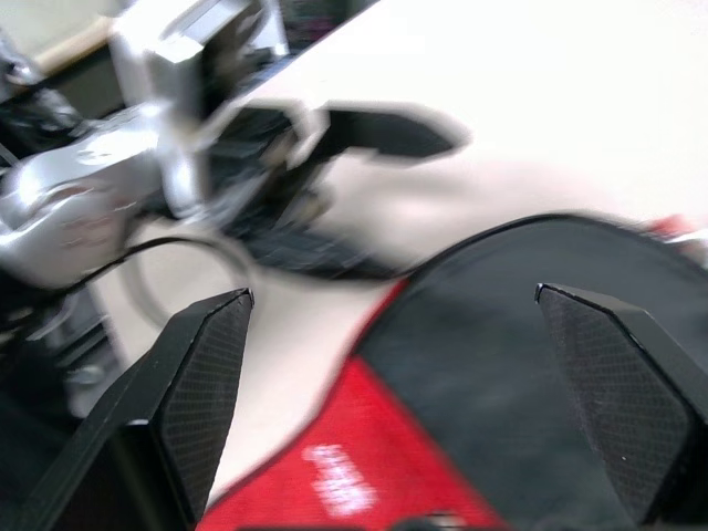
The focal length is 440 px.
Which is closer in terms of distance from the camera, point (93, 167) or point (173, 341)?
point (173, 341)

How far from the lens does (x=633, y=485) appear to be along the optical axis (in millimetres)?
70

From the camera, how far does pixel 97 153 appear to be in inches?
8.37

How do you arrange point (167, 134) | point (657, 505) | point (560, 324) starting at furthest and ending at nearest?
point (167, 134)
point (560, 324)
point (657, 505)

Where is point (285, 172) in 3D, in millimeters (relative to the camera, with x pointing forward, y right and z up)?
(221, -30, 47)

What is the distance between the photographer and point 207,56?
16.8 centimetres

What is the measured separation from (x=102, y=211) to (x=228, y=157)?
7.4cm

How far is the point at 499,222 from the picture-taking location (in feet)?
0.85

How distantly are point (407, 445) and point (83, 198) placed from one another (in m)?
0.19

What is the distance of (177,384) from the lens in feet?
0.21

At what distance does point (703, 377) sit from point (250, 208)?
180mm

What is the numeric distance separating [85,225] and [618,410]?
23.3 centimetres

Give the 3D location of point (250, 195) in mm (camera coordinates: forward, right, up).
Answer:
(200, -44, 32)

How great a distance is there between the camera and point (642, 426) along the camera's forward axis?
0.07 meters

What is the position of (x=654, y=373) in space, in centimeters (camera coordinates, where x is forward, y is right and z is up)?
(6.6, 4.7, -1.6)

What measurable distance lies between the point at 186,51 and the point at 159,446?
0.486 ft

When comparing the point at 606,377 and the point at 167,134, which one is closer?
the point at 606,377

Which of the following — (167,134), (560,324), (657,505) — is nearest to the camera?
(657,505)

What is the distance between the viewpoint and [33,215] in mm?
205

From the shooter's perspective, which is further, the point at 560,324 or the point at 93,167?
the point at 93,167

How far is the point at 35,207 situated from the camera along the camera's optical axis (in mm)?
204

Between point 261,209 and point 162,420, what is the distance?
16.8 cm

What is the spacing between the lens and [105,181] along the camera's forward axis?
0.21 m
